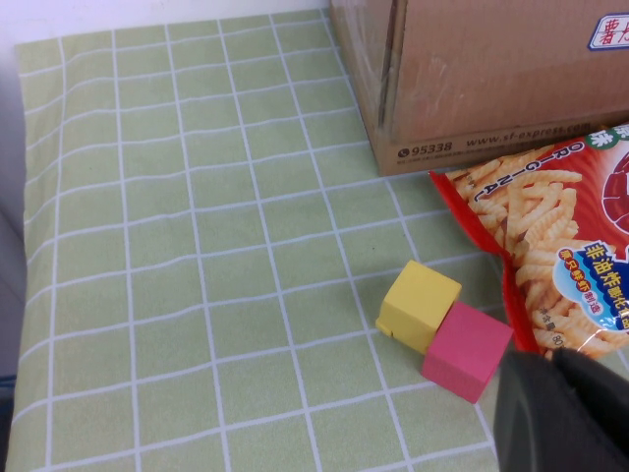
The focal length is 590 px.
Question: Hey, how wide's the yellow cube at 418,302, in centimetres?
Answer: Approx. 3.4 centimetres.

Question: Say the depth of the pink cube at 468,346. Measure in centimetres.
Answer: Approx. 32.5 centimetres.

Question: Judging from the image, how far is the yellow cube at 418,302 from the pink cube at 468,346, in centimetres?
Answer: Approx. 3.7 centimetres.

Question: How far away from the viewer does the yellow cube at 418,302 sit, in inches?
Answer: Approx. 13.5 inches.

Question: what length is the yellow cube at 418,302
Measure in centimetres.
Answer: Approx. 4.9 centimetres.

